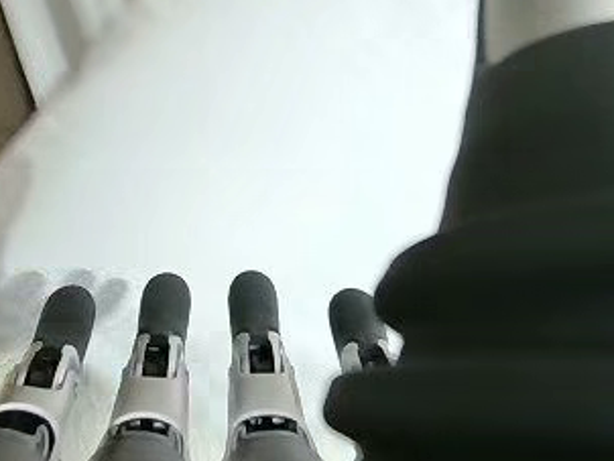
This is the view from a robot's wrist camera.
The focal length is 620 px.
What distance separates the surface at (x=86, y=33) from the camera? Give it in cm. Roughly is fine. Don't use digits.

Forty-three centimetres

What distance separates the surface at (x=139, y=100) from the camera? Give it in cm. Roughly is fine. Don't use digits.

Thirty-two centimetres

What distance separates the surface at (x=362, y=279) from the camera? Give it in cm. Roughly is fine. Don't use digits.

Thirty-two centimetres

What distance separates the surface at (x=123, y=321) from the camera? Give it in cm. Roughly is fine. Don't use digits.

Twenty-seven centimetres

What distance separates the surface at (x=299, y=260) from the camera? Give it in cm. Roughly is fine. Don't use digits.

Thirty-one centimetres

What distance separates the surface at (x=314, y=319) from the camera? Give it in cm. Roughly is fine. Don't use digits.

Thirty centimetres

